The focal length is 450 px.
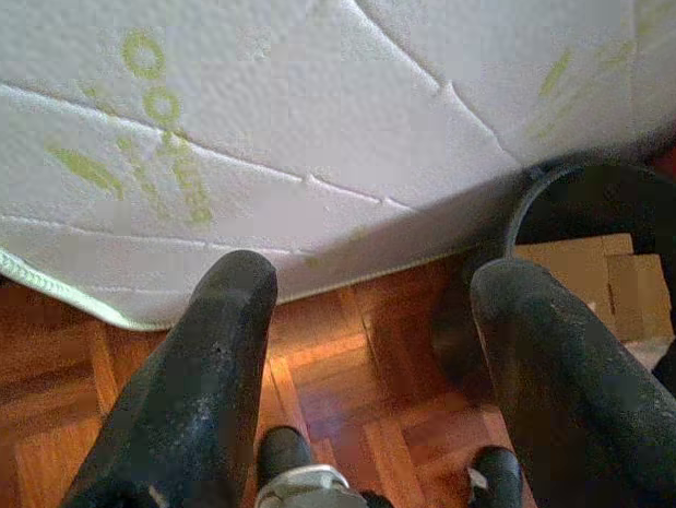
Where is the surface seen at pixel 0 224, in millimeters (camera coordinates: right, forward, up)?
(-163, 217, 14)

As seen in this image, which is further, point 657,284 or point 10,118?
point 657,284

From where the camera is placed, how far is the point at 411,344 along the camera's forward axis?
621 mm

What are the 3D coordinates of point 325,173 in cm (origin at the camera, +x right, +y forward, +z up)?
(-0.7, 26.1, 4.7)

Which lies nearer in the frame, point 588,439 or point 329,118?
point 588,439

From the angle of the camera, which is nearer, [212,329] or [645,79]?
[212,329]

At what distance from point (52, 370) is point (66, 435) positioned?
7.8 cm

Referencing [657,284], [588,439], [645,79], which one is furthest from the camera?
[657,284]

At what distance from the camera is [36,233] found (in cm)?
23.2

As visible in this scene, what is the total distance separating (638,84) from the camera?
10.95 inches

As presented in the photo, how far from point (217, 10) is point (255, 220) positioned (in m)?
0.161

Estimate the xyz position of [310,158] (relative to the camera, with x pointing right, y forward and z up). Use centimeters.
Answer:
(-1.5, 24.1, 5.1)

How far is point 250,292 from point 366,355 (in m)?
0.549

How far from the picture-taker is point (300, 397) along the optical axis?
0.588m

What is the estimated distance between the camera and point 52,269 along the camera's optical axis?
276mm

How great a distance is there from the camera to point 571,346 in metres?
0.067

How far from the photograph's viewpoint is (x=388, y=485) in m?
0.573

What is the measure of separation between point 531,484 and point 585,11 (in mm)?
205

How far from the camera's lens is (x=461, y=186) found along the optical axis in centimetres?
35.1

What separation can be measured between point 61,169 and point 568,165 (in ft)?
1.167

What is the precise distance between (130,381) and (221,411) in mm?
14

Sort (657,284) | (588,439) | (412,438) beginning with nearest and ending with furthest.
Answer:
(588,439)
(657,284)
(412,438)

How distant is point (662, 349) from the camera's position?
0.434 meters
